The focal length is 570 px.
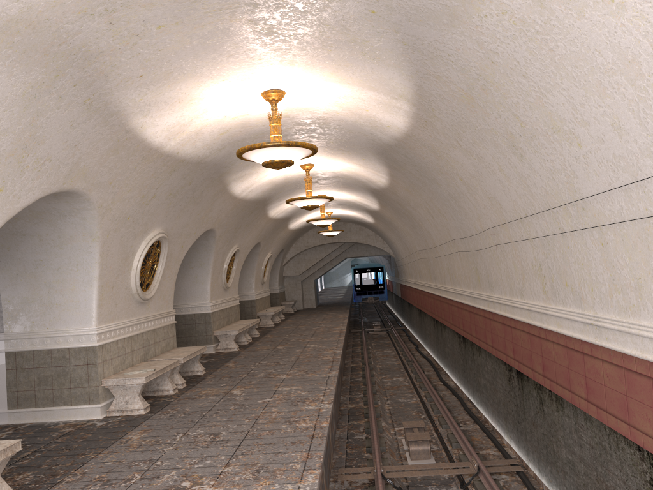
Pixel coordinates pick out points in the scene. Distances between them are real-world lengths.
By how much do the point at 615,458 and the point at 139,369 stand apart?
632 centimetres

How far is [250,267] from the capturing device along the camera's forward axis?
19561 mm

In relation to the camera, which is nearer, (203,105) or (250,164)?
(203,105)

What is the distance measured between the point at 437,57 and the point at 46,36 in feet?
10.1

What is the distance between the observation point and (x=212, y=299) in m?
13.9

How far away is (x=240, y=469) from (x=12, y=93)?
3.74 m

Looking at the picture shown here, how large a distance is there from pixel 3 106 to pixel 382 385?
11.3 meters

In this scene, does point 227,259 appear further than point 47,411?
Yes

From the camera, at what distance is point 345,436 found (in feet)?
31.2

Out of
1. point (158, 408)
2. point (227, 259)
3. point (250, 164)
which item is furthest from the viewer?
point (227, 259)

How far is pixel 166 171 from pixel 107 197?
119 cm

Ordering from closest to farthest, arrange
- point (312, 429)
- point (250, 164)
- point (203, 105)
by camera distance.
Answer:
1. point (312, 429)
2. point (203, 105)
3. point (250, 164)

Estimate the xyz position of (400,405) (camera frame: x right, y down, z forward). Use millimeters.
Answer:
(1555, 3356, 11833)

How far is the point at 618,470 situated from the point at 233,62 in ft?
17.3

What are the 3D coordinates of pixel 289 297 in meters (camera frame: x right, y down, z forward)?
(-1.80, 2.59, 27.79)

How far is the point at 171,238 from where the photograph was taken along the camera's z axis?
10.1m

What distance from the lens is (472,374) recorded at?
36.3 feet

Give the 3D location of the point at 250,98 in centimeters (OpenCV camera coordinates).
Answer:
(-95, -184, 710)

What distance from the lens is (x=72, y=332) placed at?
7.69 m

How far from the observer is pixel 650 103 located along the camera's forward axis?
10.1 ft

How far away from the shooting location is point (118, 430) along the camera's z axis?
22.6ft

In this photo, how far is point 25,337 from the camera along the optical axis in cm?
770

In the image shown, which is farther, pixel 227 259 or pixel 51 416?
pixel 227 259
